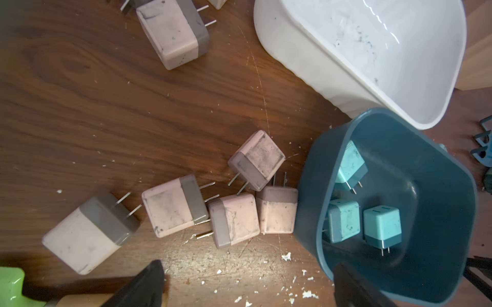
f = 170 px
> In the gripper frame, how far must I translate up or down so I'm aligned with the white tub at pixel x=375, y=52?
Measured in the wrist cam image, the white tub at pixel x=375, y=52's vertical distance from the end effector's aim line is 10.8 cm up.
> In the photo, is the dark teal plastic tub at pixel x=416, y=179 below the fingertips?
No.
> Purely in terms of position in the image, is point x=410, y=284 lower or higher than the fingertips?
Point x=410, y=284 is lower in the image.
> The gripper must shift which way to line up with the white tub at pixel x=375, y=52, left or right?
To center on the white tub at pixel x=375, y=52, the arm must translate right.
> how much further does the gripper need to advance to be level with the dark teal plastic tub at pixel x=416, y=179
Depth-wise, along the approach, the dark teal plastic tub at pixel x=416, y=179 lies in front of the fingers by 16.0 cm.
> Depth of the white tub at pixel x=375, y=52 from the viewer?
From the look of it, the white tub at pixel x=375, y=52 is 24.3 cm from the camera.
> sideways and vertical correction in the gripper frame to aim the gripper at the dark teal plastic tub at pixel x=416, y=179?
To center the dark teal plastic tub at pixel x=416, y=179 on the tool axis, the gripper moves 25.8 cm to the right and 5.1 cm down.
